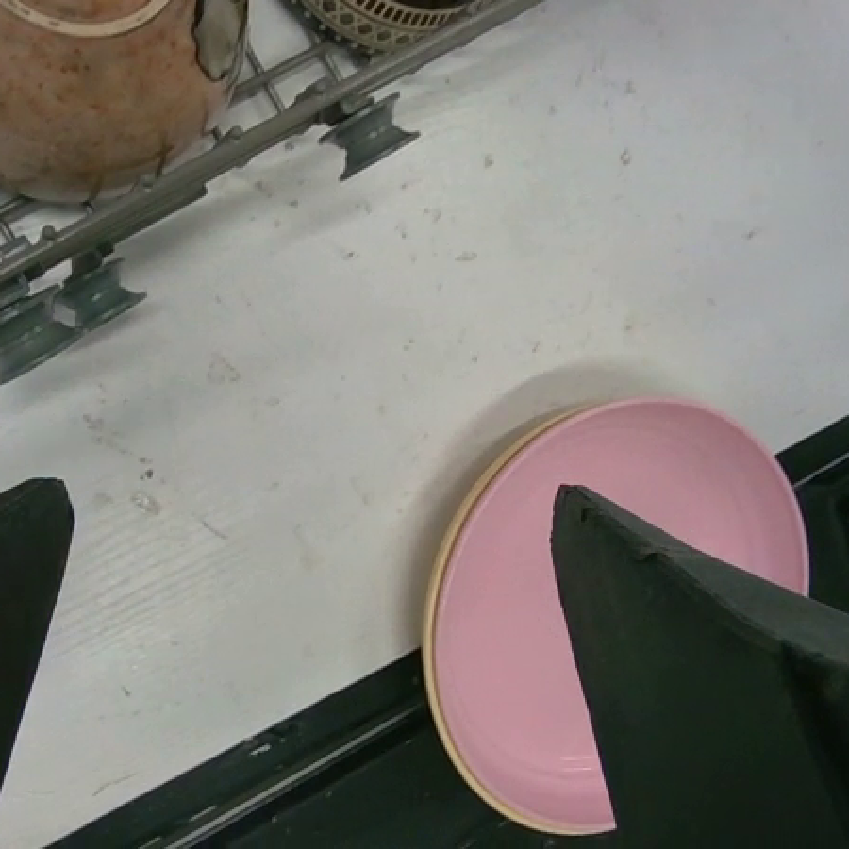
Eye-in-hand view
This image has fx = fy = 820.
Which half of the photo should I crop off to remove the part of the top pink plate at x=661, y=453, left or right? right
If someone blew on the terracotta bowl at x=49, y=48 from the side facing the middle of the photo, which way would it drift in the image, left or right? left
